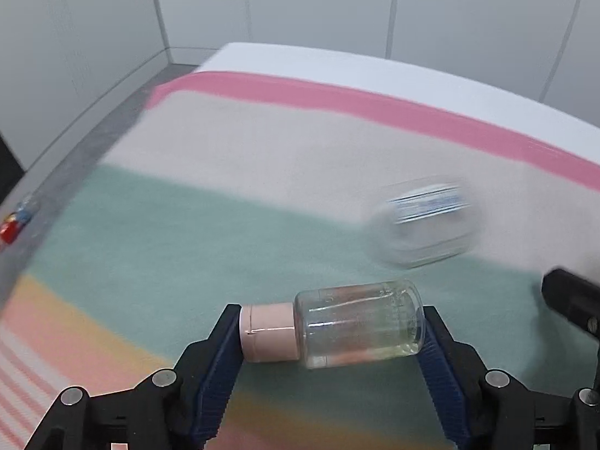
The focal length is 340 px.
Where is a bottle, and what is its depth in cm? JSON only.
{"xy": [359, 322], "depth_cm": 10.3}
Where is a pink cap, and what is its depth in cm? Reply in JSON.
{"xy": [268, 337], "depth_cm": 10.5}
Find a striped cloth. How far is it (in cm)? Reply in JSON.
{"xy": [237, 191], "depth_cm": 16.4}
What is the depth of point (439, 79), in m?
0.235
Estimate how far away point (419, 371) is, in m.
0.115
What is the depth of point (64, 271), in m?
0.132
